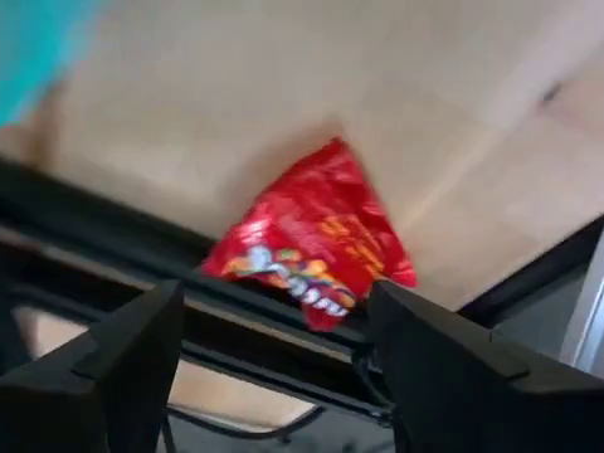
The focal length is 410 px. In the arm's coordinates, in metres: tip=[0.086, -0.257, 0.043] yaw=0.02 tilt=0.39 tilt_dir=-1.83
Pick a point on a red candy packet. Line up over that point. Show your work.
Red candy packet: at (312, 243)
Going straight down, the gripper lands at: (287, 214)
Gap right in the picture: about 0.010 m
Gap up in the picture: about -0.012 m
Picture right, in the arm's axes = (cos(yaw), sin(yaw)) = (cos(0.02), sin(0.02)) = (1.000, 0.020)
Picture up, in the arm's axes = (-sin(yaw), cos(yaw)) = (-0.020, 1.000)
Move = gap right * picture right + gap up * picture up = 0.010 * (1.000, 0.020) + (-0.012) * (-0.020, 1.000) = (0.010, -0.012) m
Goal = tip + move = (0.086, -0.257) + (0.010, -0.012) = (0.096, -0.269) m
Length of the move = sqrt(0.010^2 + (-0.012)^2) = 0.016 m
Lined up before the move (within 0.02 m)? 0.016 < 0.02, so yes
